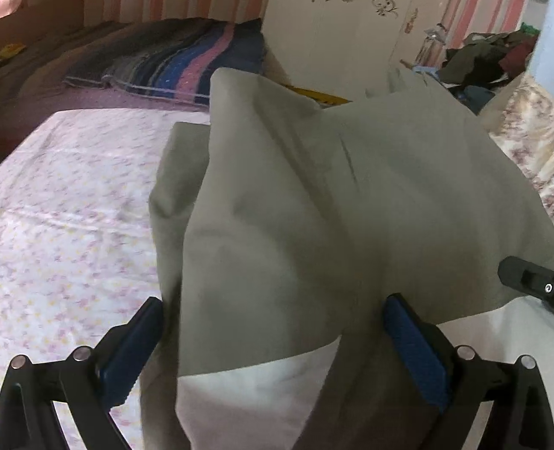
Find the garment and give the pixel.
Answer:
[315, 208]

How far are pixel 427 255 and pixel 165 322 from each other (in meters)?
0.13

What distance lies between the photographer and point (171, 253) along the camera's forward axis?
0.12 m

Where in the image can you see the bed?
(36, 229)

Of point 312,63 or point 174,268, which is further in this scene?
point 312,63

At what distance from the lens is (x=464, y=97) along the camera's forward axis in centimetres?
105.6

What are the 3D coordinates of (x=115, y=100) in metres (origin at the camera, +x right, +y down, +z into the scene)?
(-0.681, -0.529, 0.876)

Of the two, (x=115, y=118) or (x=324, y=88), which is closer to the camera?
(x=115, y=118)

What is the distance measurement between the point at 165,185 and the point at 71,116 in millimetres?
254

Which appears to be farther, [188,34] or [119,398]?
[188,34]

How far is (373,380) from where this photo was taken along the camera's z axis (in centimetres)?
9.7

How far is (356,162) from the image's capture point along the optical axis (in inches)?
5.91

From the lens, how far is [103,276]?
138 millimetres

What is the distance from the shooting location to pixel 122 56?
92.2 cm

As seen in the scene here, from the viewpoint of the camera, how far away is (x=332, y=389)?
94 millimetres

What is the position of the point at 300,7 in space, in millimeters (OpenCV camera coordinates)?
(204, -1803, 1629)

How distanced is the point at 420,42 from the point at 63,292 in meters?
2.82

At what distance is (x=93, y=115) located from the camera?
25.1cm

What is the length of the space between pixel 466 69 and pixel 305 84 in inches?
58.20
